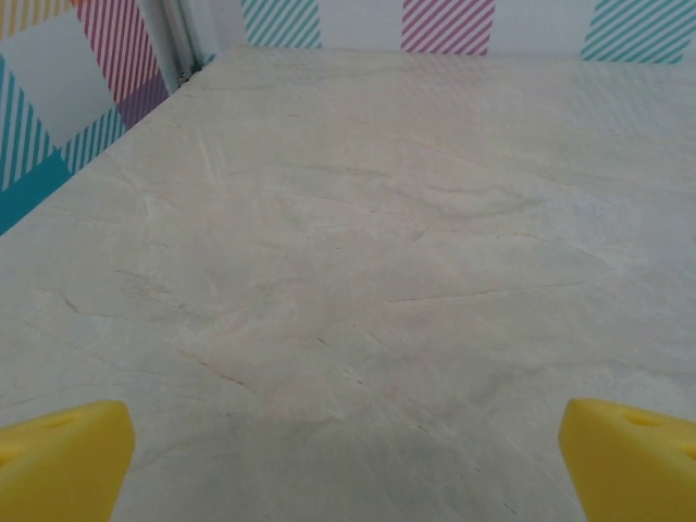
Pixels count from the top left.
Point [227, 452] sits 16.6 centimeters from the camera.
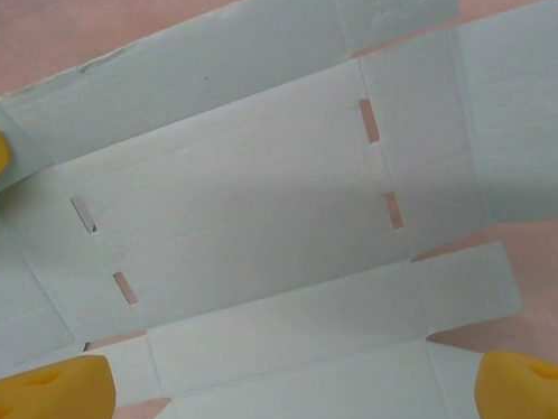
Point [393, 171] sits 19.7 centimeters from the camera.
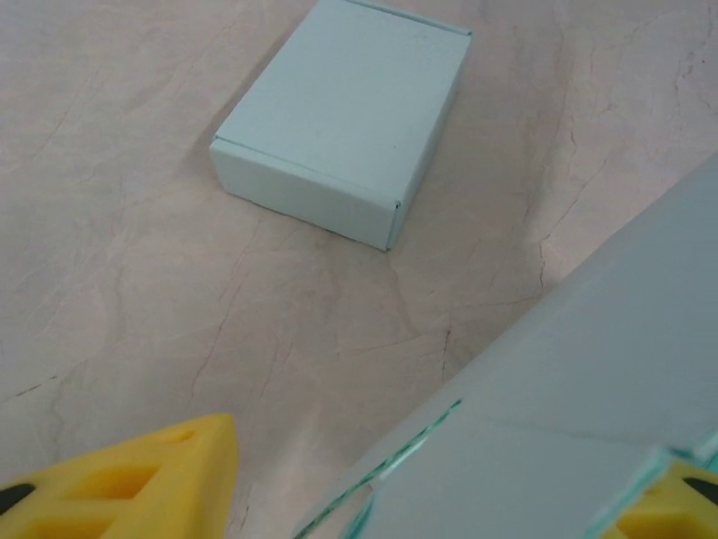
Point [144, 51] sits 31.2 centimeters from the camera.
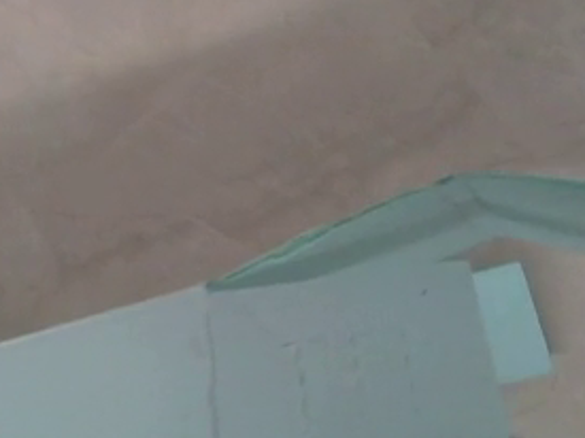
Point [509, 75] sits 26.2 centimeters from the camera.
